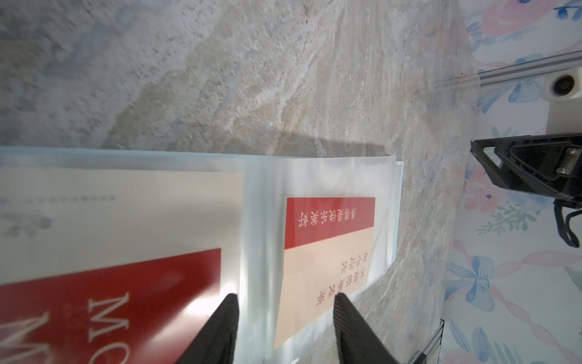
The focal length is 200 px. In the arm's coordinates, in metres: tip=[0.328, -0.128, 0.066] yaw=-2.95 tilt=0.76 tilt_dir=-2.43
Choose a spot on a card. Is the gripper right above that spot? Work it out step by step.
Card: at (328, 225)
Going straight down, the gripper lands at: (250, 270)
Gap right in the image ≈ 0.072 m
Gap up in the image ≈ 0.012 m
Image right, in the arm's axes = (cos(yaw), sin(yaw)) = (cos(-2.95), sin(-2.95)) = (-0.982, -0.190)
Image up, in the arm's axes = (-sin(yaw), cos(yaw)) = (0.190, -0.982)
Move = gap right × image right + gap up × image up = 0.072 × (-0.982, -0.190) + 0.012 × (0.190, -0.982) = (-0.068, -0.025) m
New position = tip + move = (0.328, -0.128) + (-0.068, -0.025) = (0.260, -0.153) m
Length of the move = √((-0.068)² + (-0.025)²) = 0.072 m
Lined up (within 0.02 m)? 0.072 ≥ 0.02, so no
